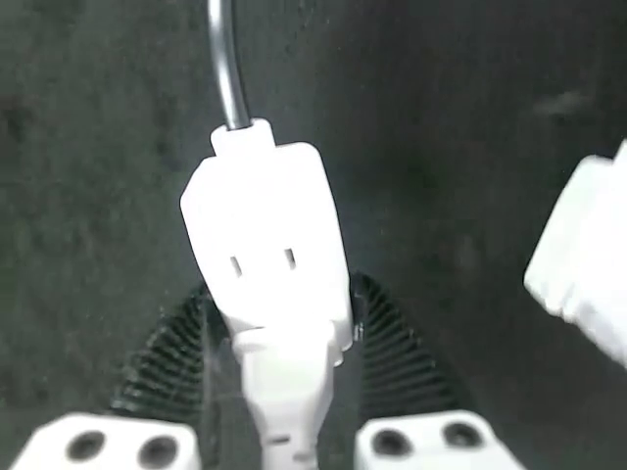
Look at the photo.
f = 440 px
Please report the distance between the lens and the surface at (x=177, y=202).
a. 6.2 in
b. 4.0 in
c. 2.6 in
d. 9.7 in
a
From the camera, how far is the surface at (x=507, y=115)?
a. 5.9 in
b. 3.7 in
a
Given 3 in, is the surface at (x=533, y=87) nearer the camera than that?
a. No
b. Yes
a
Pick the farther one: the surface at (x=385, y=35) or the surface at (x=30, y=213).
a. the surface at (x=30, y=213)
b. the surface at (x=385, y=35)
a
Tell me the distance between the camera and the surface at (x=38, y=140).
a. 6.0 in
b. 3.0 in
a
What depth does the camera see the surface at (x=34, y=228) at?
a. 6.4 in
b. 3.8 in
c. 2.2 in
a
